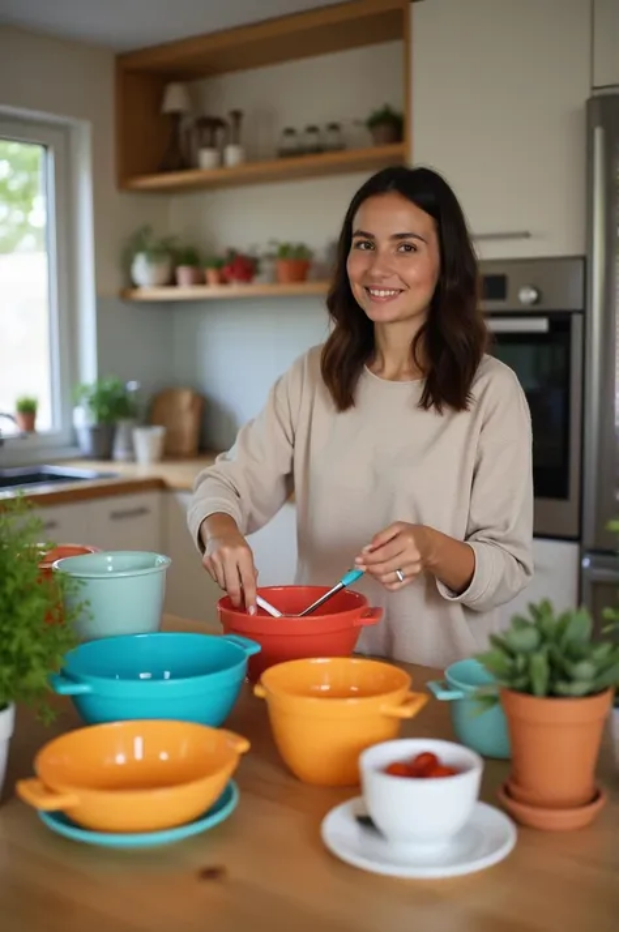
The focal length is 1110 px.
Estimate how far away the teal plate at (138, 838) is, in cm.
95.0
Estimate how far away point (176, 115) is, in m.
4.051
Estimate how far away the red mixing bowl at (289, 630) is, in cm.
134.4
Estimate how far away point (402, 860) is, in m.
0.935
